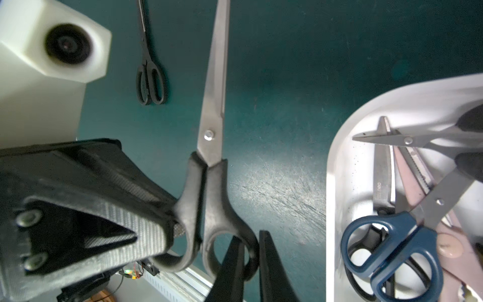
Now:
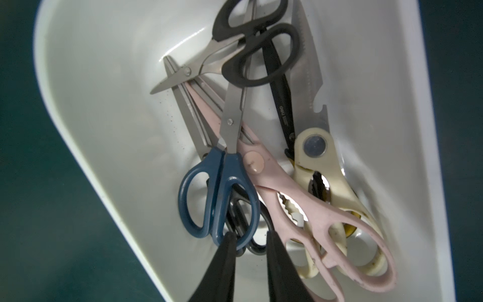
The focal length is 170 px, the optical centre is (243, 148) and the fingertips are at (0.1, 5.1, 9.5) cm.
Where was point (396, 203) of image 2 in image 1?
out of view
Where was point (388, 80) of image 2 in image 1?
out of view
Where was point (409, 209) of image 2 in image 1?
out of view
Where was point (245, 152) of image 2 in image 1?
[441, 232]
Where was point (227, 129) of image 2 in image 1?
[432, 205]
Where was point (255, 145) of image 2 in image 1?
[458, 232]
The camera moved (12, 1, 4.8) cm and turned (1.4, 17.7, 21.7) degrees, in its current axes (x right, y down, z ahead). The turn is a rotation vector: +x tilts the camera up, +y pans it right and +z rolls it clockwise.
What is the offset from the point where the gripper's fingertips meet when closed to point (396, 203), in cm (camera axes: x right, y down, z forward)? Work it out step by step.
In image 1: out of view, so can't triangulate
Depth ≈ 9.8 cm
Right of the camera ≈ 8.8 cm
Down from the camera ≈ 3.0 cm
Offset = (right, down, depth) - fingertips = (8.8, 3.0, 9.8) - (0.1, 5.1, 9.5) = (8.7, -2.1, 0.3) cm
Would closing now pinch that exact spot? no
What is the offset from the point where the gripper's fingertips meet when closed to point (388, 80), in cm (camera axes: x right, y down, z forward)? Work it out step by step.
In image 1: out of view, so can't triangulate
Depth ≈ 7.8 cm
Right of the camera = (x - centre x) · depth / focal length = (388 - 243) · 7.8 / 170 = 6.7 cm
Down from the camera = (y - centre y) · depth / focal length = (80 - 148) · 7.8 / 170 = -3.1 cm
Offset = (right, down, depth) - fingertips = (6.7, -3.1, 7.8) - (0.1, 5.1, 9.5) = (6.6, -8.2, -1.7) cm
Would closing now pinch that exact spot? no
